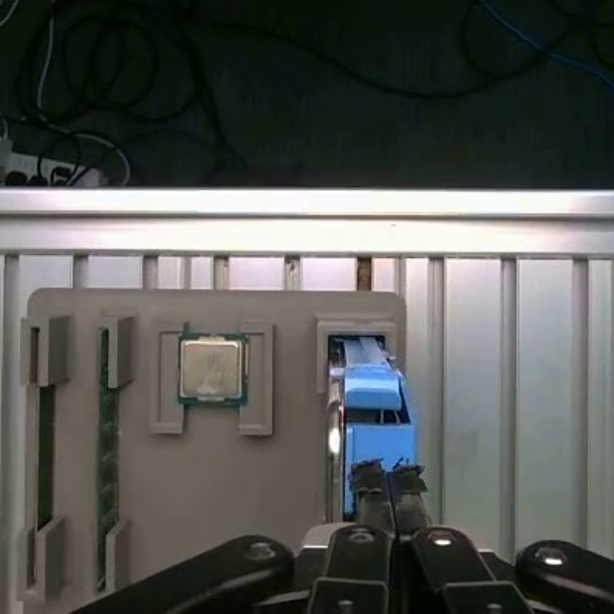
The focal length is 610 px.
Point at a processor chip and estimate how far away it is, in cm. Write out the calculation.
Position in the image: (214, 359)
Endpoints: (212, 336), (212, 402)
Apparent size = 402 − 336 = 66 px
Real size ≈ 3.5 cm
Depth = focal length × real size ÷ apparent size = 610 × 3.5 ÷ 66 = 32.3 cm
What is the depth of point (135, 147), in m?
1.17
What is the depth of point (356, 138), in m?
1.15
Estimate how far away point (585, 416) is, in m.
0.33
